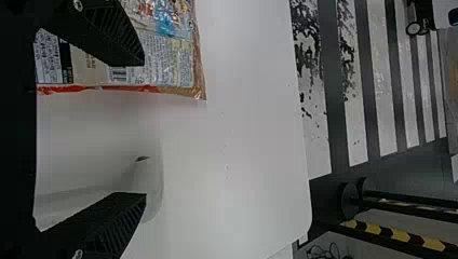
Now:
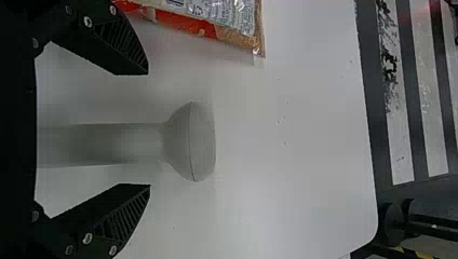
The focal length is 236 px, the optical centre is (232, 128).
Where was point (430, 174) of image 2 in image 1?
[381, 153]
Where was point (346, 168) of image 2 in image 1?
[283, 179]
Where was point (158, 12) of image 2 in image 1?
[104, 88]
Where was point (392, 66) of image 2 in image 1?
[350, 56]
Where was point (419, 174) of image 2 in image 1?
[372, 154]
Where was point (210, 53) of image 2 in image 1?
[156, 102]
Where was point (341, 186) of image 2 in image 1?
[279, 194]
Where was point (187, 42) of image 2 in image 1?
[135, 96]
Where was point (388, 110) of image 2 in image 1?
[346, 98]
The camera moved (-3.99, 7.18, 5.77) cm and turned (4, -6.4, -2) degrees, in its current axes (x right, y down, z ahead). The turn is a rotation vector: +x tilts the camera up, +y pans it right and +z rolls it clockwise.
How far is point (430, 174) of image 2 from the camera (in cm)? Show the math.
Same point in image 1: (381, 153)
Lens distortion: small
With the camera's turn undone = (381, 153) rotated by (-4, 6.4, 2) degrees = (421, 179)
Disparity in x = 421 - 430 = -9 px, too small to triangulate
Depth ≈ 237.7 cm
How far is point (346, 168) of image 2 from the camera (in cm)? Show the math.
Same point in image 1: (283, 179)
Lens distortion: small
With the camera's turn undone = (283, 179) rotated by (-4, 6.4, 2) degrees = (310, 201)
Disparity in x = 310 - 346 = -36 px
Pixels from centre = 310 - 232 = 78 px
Depth = (focal length * move right - pixels from centre * move ahead) / disparity = (236 * (-3.99) - 78 * 5.77) / (-36) = (-941.64 - 450.06) / (-36) = -1391.7 / (-36) = 38.7 cm
